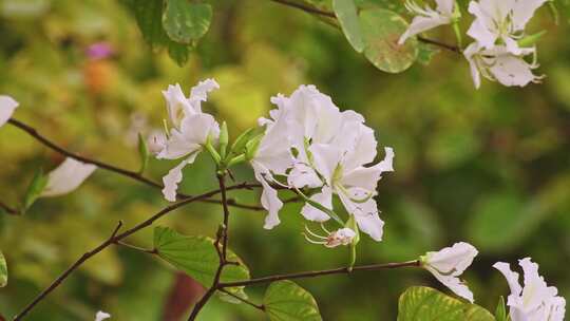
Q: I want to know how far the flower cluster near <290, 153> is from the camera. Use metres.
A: 1.130
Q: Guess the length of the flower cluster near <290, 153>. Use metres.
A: 0.138
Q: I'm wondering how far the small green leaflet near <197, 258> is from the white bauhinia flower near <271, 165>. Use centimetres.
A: 12.8
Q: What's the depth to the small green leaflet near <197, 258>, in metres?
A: 1.236
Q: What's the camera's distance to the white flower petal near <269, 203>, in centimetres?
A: 115.1
